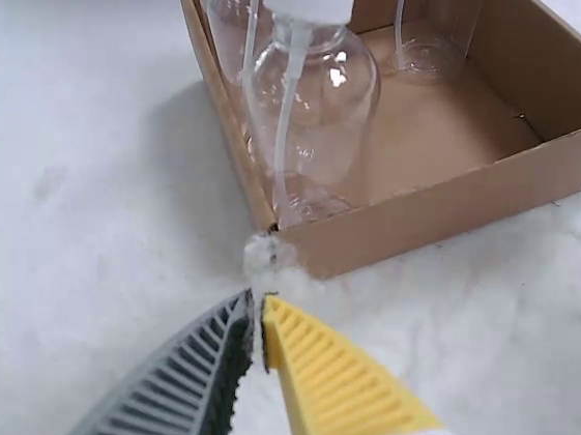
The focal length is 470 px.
nearest pick (point x=372, y=5, point x=84, y=5): point x=372, y=5
camera range to point x=344, y=5: 12 cm
3D dist point x=436, y=279 to point x=578, y=37: 11 cm
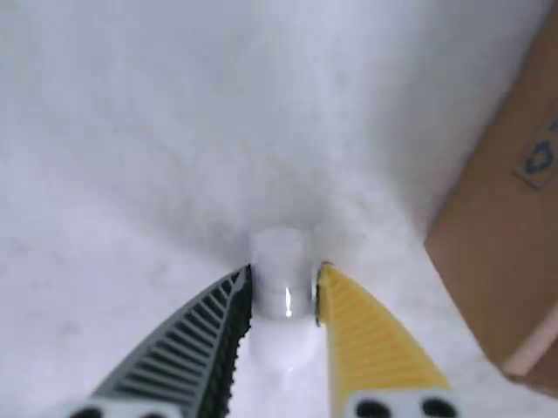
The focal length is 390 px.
nearest pick (point x=536, y=365, point x=68, y=343): point x=536, y=365
camera range to point x=283, y=156: 12 cm
3D dist point x=153, y=252 to point x=328, y=144: 6 cm
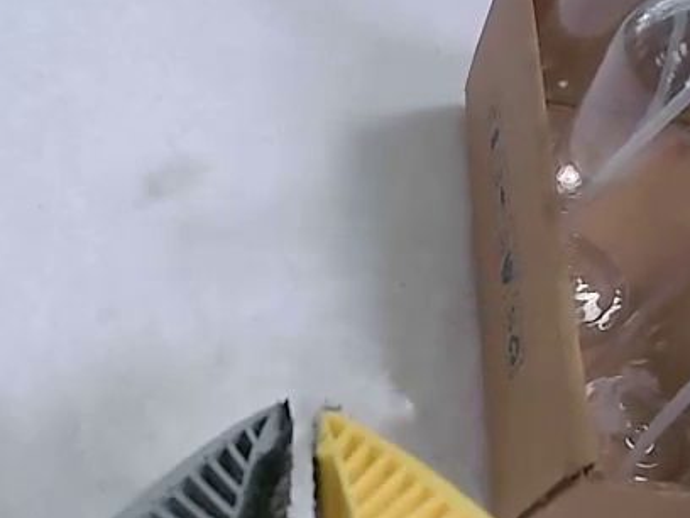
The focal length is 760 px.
nearest pick (point x=648, y=339, point x=482, y=61): point x=648, y=339
camera range to point x=504, y=237: 21 cm
3D dist point x=648, y=339 to point x=482, y=61: 11 cm
